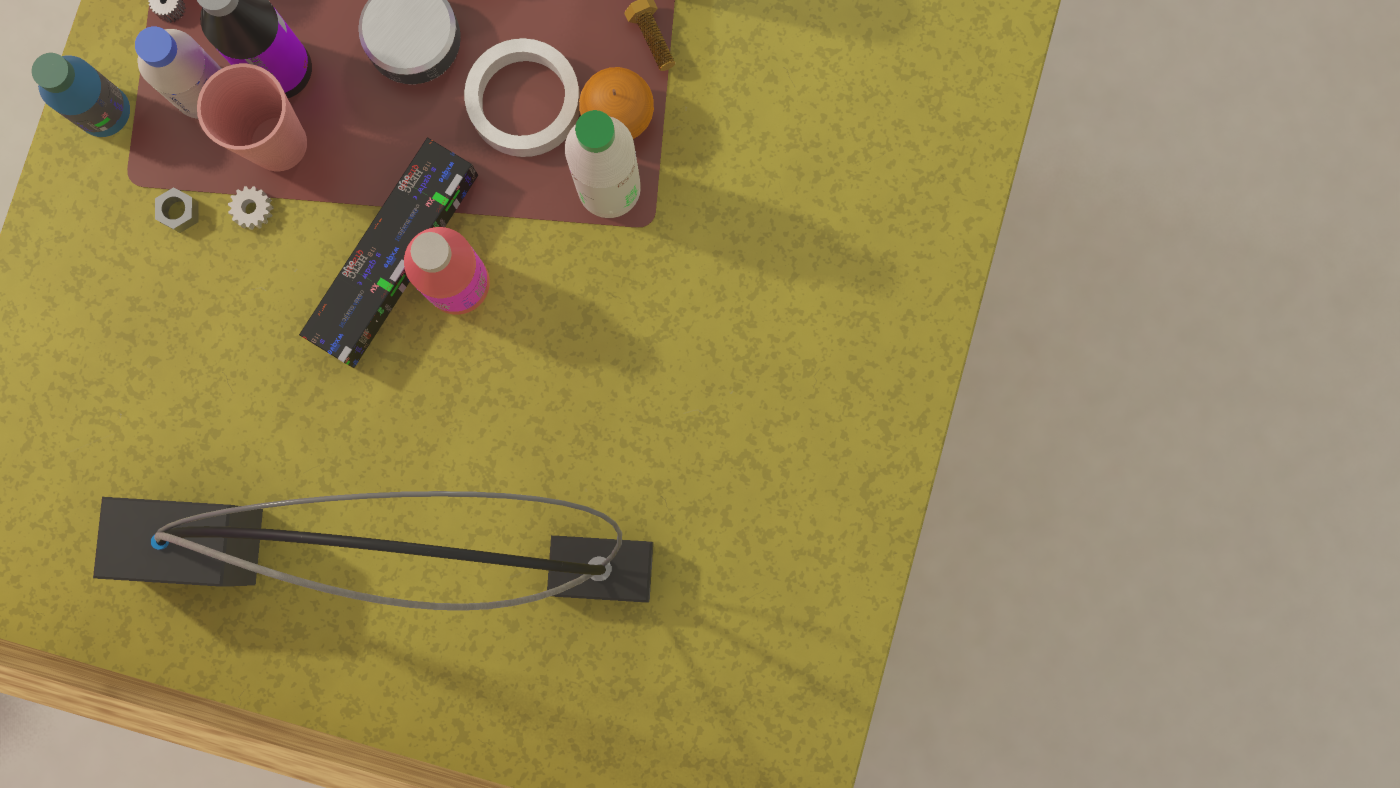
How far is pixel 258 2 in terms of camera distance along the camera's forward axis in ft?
3.854

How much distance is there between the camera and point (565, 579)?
122.2cm

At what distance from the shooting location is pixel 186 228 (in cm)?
129.1

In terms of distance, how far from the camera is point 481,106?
4.252ft

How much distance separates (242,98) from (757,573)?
23.53 inches

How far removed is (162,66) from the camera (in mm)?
1202

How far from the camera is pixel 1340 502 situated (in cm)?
200.7

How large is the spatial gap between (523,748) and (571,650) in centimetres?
9.1

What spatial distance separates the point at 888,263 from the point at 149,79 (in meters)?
0.645

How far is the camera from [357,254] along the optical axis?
1250 mm

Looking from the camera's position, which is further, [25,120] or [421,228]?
[25,120]

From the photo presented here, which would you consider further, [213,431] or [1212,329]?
[1212,329]

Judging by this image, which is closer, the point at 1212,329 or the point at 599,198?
the point at 599,198

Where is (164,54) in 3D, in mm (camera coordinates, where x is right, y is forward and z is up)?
(-435, 1190, 276)

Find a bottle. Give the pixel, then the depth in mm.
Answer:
(81, 94), 1223 mm

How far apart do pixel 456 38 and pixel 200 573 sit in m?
0.506

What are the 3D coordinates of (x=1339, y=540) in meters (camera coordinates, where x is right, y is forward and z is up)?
(0.873, 2.001, -0.200)

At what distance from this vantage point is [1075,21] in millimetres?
2088
